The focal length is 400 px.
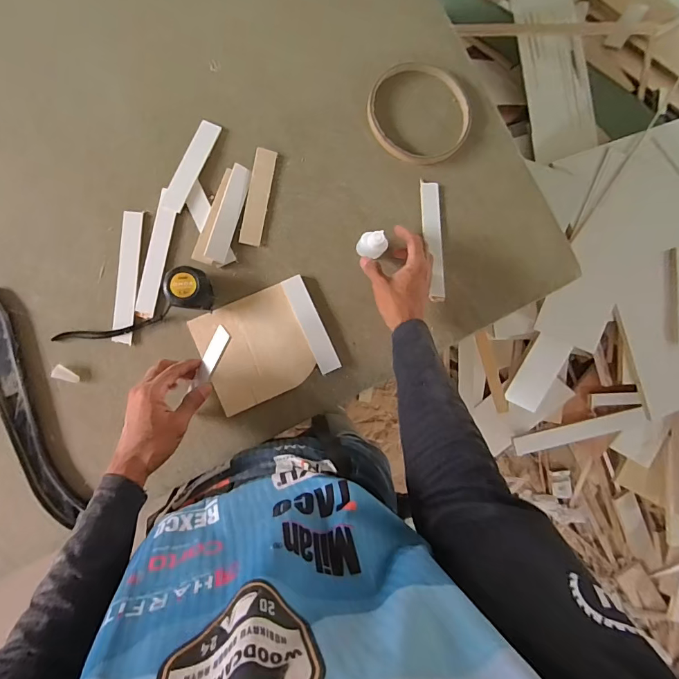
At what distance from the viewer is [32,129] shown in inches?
21.58

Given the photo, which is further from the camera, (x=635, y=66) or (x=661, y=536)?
(x=661, y=536)

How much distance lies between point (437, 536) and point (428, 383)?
0.158 m

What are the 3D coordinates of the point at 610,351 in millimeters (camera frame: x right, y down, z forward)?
(766, 31, 1209)

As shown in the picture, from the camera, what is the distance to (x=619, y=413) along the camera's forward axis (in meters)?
1.339

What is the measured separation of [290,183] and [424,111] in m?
0.247

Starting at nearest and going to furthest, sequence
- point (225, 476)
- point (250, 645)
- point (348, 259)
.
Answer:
point (250, 645) < point (225, 476) < point (348, 259)

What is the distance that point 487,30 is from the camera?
115.6 cm

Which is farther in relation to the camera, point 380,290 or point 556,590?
point 380,290

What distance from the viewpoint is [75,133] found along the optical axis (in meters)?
0.555

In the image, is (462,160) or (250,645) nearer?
(250,645)

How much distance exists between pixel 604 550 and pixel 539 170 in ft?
4.028

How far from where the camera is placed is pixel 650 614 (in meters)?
1.393

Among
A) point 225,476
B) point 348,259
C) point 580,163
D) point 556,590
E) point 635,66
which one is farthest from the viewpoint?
point 635,66

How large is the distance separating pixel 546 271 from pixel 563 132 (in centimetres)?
72.0

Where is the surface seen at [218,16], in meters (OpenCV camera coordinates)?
(-0.183, -0.486, 0.575)

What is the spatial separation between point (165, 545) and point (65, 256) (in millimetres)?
428

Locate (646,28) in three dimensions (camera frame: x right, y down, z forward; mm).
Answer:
(875, -894, 1188)

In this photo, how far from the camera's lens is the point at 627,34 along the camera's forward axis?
4.004ft

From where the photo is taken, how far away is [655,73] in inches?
46.15

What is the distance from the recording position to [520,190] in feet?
2.164

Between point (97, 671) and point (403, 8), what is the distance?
929 mm

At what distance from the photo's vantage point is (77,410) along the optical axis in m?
0.537
